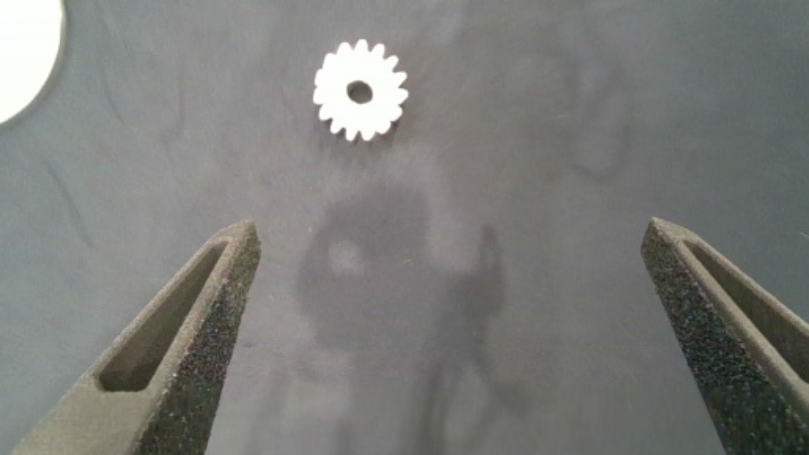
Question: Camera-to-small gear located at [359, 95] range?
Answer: about 289 mm

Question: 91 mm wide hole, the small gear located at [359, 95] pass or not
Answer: yes

